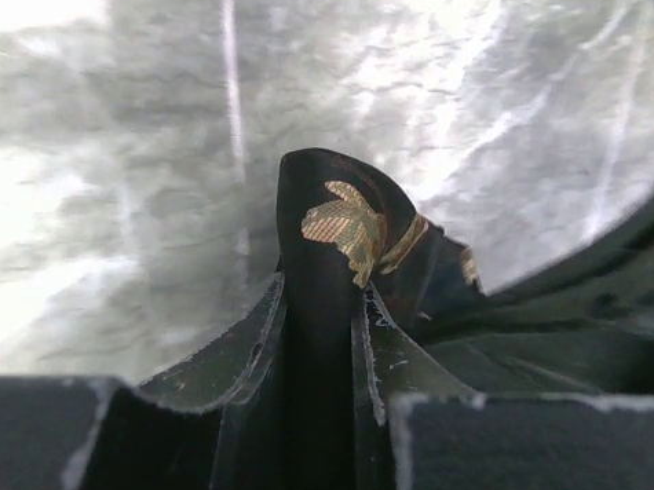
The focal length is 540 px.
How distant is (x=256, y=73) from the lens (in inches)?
6.75

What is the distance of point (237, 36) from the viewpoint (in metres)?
0.166

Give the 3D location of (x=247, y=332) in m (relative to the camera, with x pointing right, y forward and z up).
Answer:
(-0.015, 0.102, -0.016)

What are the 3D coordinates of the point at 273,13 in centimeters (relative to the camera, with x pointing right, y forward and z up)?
(-1.7, 17.0, 7.4)

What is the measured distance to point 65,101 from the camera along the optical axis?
0.486ft

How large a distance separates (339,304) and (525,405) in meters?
0.090

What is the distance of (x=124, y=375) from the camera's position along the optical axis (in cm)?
16.8

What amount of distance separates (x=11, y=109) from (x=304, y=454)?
11.5 cm

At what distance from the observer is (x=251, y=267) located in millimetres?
181

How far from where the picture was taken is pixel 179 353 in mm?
175

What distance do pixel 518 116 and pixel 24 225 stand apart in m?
0.189

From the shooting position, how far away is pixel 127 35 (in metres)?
0.152

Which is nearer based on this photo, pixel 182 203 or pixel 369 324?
pixel 369 324

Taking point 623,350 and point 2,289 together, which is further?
point 2,289

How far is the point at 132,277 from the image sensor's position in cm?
16.4

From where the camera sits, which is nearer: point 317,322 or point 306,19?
point 317,322

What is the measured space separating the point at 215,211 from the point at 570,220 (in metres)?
0.173

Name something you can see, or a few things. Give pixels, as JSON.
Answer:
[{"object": "tie", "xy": [325, 291]}]
